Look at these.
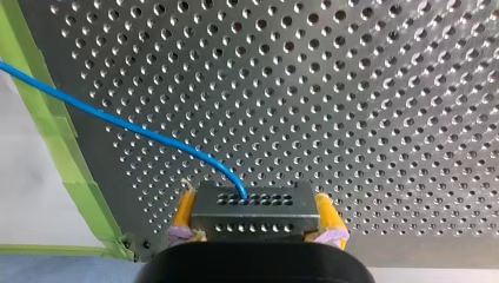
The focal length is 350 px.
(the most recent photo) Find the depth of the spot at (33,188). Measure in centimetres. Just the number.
44.2
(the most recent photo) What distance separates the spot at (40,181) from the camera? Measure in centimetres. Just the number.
43.1
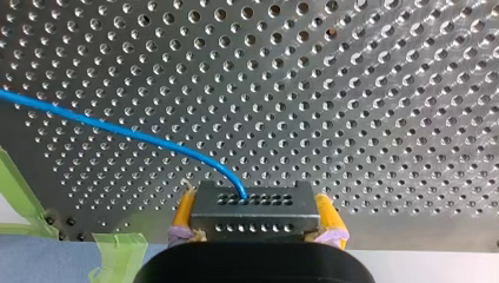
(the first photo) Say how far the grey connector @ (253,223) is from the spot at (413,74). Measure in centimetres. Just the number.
23.5
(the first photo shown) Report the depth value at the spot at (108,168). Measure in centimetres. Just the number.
40.1
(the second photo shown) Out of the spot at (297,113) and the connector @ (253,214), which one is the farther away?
spot at (297,113)
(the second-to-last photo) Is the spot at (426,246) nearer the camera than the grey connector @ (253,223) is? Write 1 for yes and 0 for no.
0
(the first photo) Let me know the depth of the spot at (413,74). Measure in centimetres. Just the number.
29.0
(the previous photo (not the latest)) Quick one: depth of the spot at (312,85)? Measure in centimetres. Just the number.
30.8
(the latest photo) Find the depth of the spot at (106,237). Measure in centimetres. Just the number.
45.9
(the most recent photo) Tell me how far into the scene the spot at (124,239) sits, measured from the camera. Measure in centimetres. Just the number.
45.7
